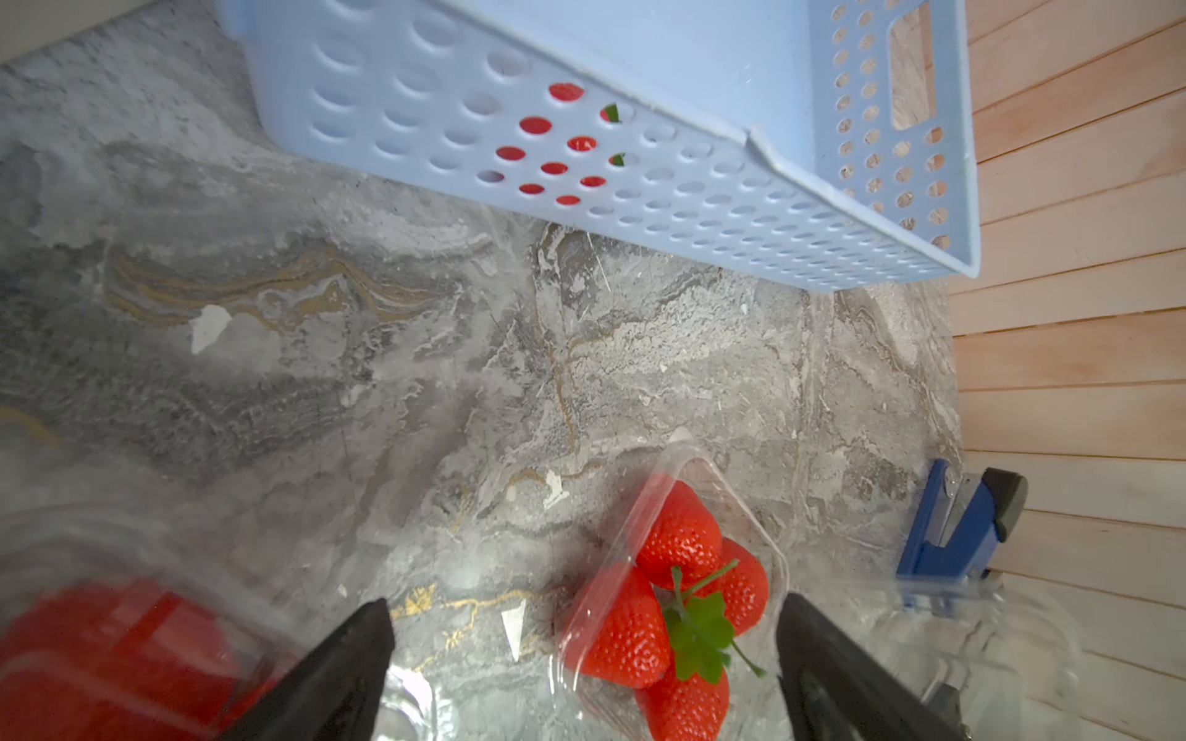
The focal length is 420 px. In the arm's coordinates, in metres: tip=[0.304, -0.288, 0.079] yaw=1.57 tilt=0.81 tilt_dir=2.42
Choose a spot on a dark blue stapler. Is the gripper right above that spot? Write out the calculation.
Dark blue stapler: pixel (955, 532)
Spot straight below the gripper: (479, 547)
Offset right in the picture: about 0.397 m
Offset up in the picture: about -0.043 m (as if seen from straight overhead; perspective puts the point's pixel above the landing spot)
Picture right, in the arm's axes = (cos(yaw), sin(yaw)) = (cos(1.57), sin(1.57)) = (0.001, 1.000)
Picture up, in the arm's axes = (-sin(yaw), cos(yaw)) = (-1.000, 0.001)
Move = offset right * picture right + offset up * picture up = 0.397 * (0.001, 1.000) + (-0.043) * (-1.000, 0.001) = (0.043, 0.397) m
New position = tip + move = (0.304, -0.288) + (0.043, 0.397) = (0.347, 0.109) m
Length of the move = sqrt(0.043^2 + 0.397^2) = 0.399 m
Lined up (within 0.02 m)? 0.399 >= 0.02, so no
